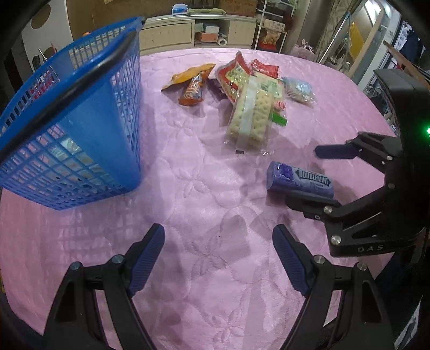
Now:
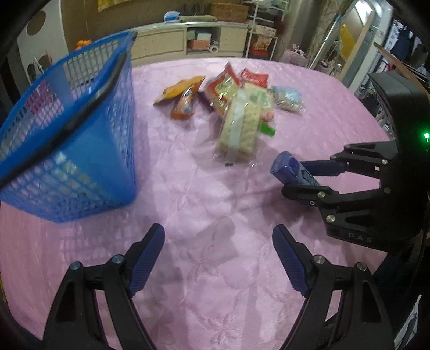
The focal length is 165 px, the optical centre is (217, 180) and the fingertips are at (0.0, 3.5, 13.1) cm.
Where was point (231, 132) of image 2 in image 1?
[242, 119]
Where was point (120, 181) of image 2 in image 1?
[124, 166]
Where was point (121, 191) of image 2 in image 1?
[125, 177]
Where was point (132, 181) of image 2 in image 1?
[137, 167]
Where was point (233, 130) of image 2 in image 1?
[244, 117]
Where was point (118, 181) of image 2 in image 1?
[122, 166]
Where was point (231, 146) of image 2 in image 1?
[242, 133]
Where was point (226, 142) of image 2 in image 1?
[236, 129]
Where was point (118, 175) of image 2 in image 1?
[123, 159]
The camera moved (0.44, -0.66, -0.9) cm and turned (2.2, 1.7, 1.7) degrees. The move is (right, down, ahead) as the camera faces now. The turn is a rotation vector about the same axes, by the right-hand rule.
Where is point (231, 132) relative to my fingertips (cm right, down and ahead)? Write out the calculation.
Match in image 1: (242, 119)
Lens distortion: small
Corrected for the turn = (242, 119) rotated by (-2.2, -1.7, -1.7) degrees = (235, 126)
Disparity in y = 126 - 132 = -6 px, too small to triangulate
Estimated depth: about 18.5 cm
Right of the camera = (x - centre x) * depth / focal length = (231 - 217) * 18.5 / 165 = 1.6 cm
Down from the camera = (y - centre y) * depth / focal length = (132 - 180) * 18.5 / 165 = -5.4 cm
Offset = (right, down, depth) - fingertips = (1.6, -5.4, 18.5) - (0.0, 3.5, 13.1) = (1.6, -8.9, 5.4) cm
Between the fingers? no
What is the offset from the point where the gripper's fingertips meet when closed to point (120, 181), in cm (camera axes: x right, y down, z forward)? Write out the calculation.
Match in image 1: (124, 166)
Lens distortion: too large to triangulate
Estimated depth: about 12.3 cm
Right of the camera: about -8.3 cm
Down from the camera: about 0.1 cm
Offset = (right, down, depth) - fingertips = (-8.3, 0.1, 12.3) - (0.0, 3.5, 13.1) = (-8.3, -3.4, -0.8) cm
Between the fingers? no
